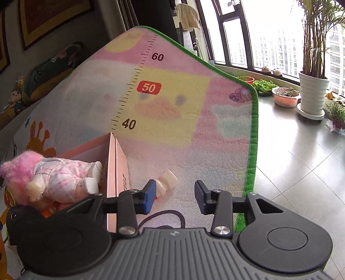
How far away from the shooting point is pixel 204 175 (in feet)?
0.750

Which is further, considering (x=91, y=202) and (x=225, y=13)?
(x=225, y=13)

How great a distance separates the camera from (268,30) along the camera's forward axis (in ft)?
5.053

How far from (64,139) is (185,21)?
1311mm

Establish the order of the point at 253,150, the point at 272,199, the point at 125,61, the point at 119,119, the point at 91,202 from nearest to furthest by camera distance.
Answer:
the point at 91,202 < the point at 253,150 < the point at 119,119 < the point at 125,61 < the point at 272,199

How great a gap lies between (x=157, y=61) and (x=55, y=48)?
114.0 cm

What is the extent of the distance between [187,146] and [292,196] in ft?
2.544

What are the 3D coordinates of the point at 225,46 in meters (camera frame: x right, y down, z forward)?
(0.976, -1.891, 2.541)

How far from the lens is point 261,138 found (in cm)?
111.3

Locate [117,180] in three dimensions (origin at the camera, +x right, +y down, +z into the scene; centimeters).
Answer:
(-7.3, 4.6, 19.4)

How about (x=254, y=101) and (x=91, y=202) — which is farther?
(x=254, y=101)

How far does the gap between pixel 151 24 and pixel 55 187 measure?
906 millimetres

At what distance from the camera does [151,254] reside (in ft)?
0.143

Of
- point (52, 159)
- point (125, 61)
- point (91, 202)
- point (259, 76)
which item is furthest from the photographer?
point (259, 76)

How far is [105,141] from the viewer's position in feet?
0.889

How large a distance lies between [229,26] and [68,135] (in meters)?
3.014

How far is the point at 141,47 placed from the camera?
38.6 centimetres

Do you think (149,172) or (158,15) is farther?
(158,15)

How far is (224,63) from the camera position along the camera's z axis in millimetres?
2857

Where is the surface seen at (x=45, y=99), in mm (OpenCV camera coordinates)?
(-438, -155, 401)

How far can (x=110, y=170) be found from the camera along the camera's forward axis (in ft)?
0.614

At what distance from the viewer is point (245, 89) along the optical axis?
310 mm

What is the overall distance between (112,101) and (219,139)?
26.4 centimetres
